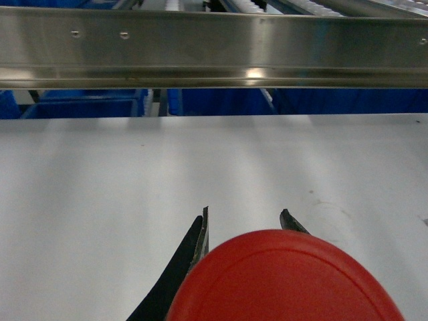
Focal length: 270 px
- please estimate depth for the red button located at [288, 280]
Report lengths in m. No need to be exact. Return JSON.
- {"value_m": 0.06}
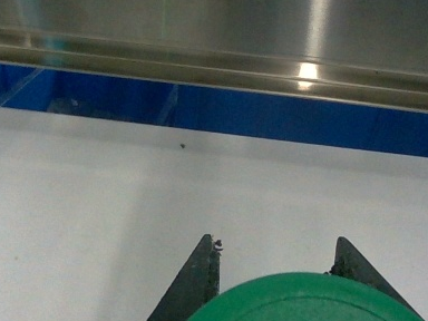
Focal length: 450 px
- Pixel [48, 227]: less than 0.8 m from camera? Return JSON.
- {"value": true}
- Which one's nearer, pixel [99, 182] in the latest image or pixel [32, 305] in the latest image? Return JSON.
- {"value": "pixel [32, 305] in the latest image"}
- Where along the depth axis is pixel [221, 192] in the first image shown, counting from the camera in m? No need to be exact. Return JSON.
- {"value_m": 0.38}
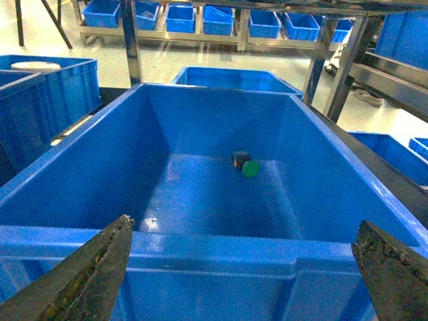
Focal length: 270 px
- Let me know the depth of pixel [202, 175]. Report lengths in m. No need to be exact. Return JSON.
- {"value_m": 0.60}
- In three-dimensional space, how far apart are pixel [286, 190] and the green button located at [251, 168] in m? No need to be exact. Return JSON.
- {"value_m": 0.09}
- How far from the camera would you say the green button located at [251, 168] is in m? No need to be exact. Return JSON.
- {"value_m": 0.60}
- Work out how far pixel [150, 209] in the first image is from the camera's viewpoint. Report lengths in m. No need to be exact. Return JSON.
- {"value_m": 0.35}
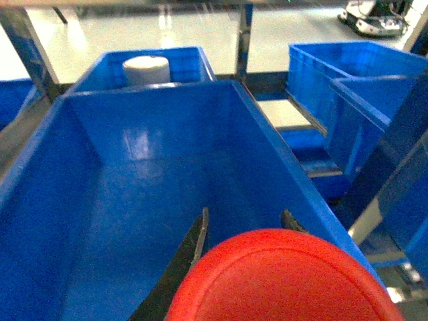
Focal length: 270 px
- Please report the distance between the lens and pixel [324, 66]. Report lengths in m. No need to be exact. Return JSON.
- {"value_m": 0.74}
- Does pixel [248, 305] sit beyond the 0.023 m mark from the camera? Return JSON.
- {"value": true}
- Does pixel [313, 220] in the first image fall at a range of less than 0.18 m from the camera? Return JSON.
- {"value": false}
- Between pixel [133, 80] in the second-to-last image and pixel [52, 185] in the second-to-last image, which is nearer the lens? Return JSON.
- {"value": "pixel [52, 185] in the second-to-last image"}
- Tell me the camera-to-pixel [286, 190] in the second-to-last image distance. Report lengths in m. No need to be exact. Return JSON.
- {"value_m": 0.55}
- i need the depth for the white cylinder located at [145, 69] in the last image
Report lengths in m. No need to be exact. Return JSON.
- {"value_m": 0.81}
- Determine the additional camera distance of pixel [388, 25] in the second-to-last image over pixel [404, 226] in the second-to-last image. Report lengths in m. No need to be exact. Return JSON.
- {"value_m": 0.70}
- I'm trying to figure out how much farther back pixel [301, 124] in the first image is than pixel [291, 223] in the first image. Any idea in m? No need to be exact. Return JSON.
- {"value_m": 0.39}
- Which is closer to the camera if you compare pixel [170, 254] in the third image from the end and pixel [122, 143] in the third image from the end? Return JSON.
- {"value": "pixel [170, 254] in the third image from the end"}
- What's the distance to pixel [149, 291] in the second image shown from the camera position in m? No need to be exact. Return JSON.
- {"value_m": 0.32}
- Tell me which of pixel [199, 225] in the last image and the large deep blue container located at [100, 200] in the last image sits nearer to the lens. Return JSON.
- {"value": "pixel [199, 225] in the last image"}
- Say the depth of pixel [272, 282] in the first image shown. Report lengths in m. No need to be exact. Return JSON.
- {"value_m": 0.06}
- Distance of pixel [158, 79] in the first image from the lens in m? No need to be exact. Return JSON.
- {"value_m": 0.39}
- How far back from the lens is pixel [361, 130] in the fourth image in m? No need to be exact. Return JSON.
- {"value_m": 0.51}
